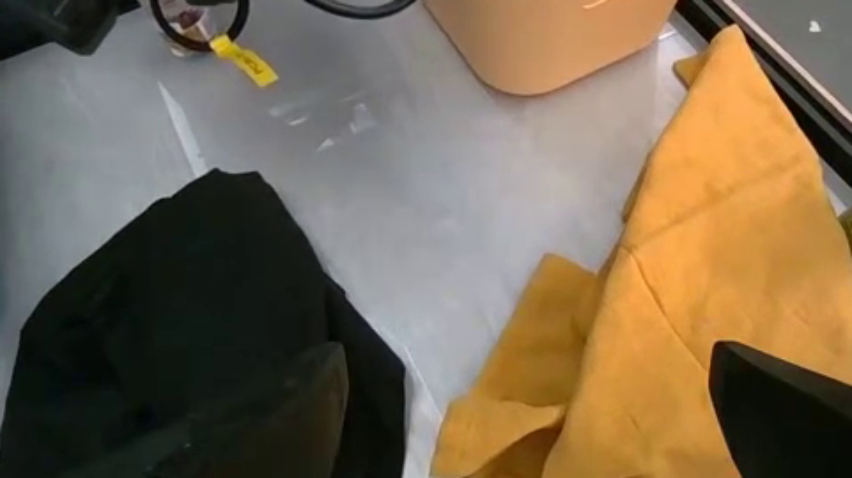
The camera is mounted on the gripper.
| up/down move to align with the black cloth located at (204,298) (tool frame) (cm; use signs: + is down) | 7.0 |
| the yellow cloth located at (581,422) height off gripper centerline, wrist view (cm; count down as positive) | 10.7 |
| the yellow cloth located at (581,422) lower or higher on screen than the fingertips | lower |
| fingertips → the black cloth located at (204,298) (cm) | 26.1 |
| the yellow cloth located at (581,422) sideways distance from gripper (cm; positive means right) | 3.7 |
